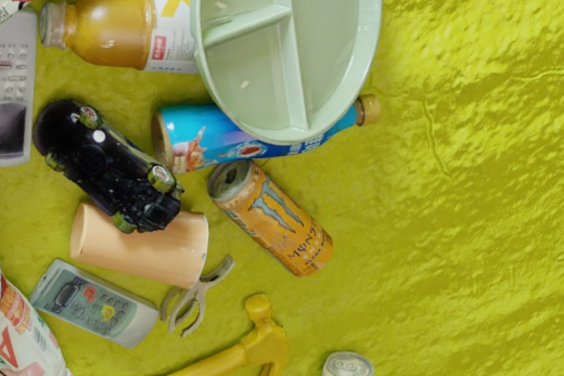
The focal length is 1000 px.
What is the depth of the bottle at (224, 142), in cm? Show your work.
Edge pixels: (151, 130), (377, 119)
True size ≈ 21.5 cm
Size in pixels = sqrt((377 - 151)^2 + (130 - 119)^2) = 226 px
Depth = focal length * true size / size in pixels = 1000 * 21.5 / 226 = 95.1 cm
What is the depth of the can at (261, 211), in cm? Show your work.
Edge pixels: (217, 166), (322, 268)
True size ≈ 14.8 cm
Size in pixels = sqrt((322 - 217)^2 + (268 - 166)^2) = 146 px
Depth = focal length * true size / size in pixels = 1000 * 14.8 / 146 = 101.4 cm
